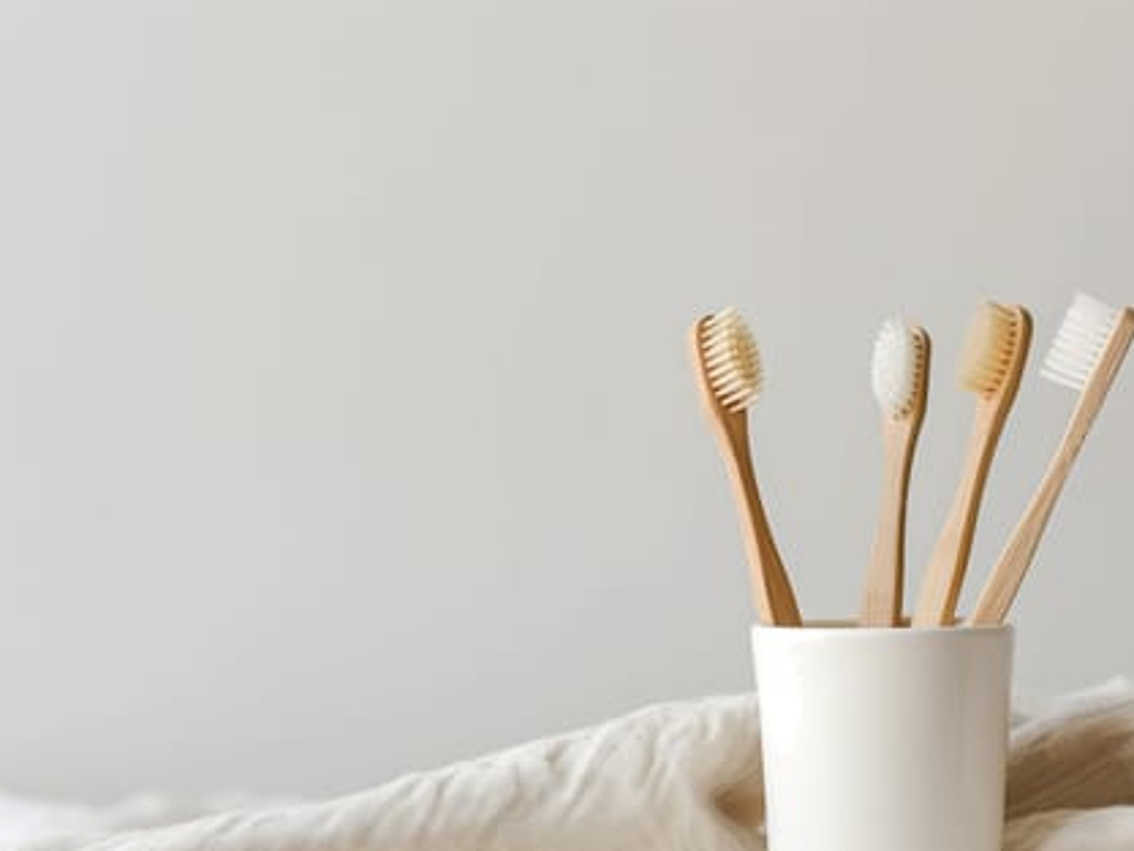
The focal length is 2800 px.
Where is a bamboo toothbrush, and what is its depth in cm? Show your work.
Pixel: (1091, 379)
Edges: (991, 623), (1108, 308)
Span in pixels = √((1108 − 991)² + (623 − 308)²) = 336 px
Real span ≈ 10.5 cm
Depth = focal length × real span ÷ span in pixels = 2800 × 10.5 ÷ 336 = 87.5 cm
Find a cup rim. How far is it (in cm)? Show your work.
Pixel: (860, 632)
Edges: (751, 629), (1012, 632)
Span in pixels = √((1012 − 751)² + (632 − 629)²) = 261 px
Real span ≈ 8.0 cm
Depth = focal length × real span ÷ span in pixels = 2800 × 8.0 ÷ 261 = 85.8 cm
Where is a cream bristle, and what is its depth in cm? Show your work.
Pixel: (730, 360)
Edges: (722, 311), (743, 409)
Span in pixels = √((743 − 722)² + (409 − 311)²) = 100 px
Real span ≈ 3.1 cm
Depth = focal length × real span ÷ span in pixels = 2800 × 3.1 ÷ 100 = 86.8 cm
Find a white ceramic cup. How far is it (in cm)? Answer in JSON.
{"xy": [887, 762], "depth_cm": 85.2}
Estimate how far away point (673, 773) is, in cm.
88.9
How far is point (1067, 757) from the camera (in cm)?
93.4
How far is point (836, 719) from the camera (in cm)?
85.5
